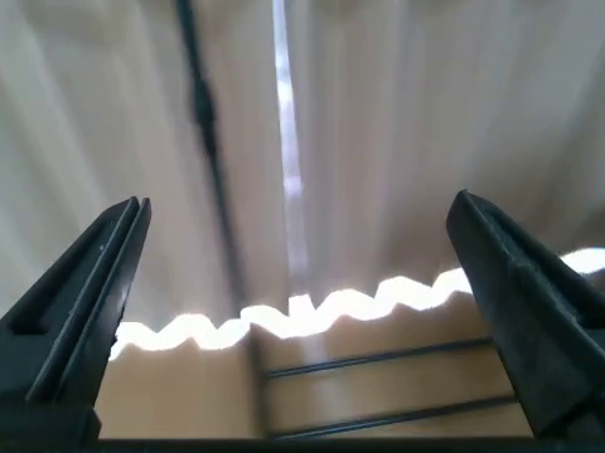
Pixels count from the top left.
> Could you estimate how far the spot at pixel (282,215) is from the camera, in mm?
Roughly 913mm from the viewpoint.
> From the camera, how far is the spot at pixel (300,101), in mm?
Around 742mm.
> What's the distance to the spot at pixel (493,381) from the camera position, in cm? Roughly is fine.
Around 105cm.
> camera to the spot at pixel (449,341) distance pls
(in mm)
About 1129mm from the camera.
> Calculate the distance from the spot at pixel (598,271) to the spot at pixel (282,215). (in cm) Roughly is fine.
Looks like 94cm.
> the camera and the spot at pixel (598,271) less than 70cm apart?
No.
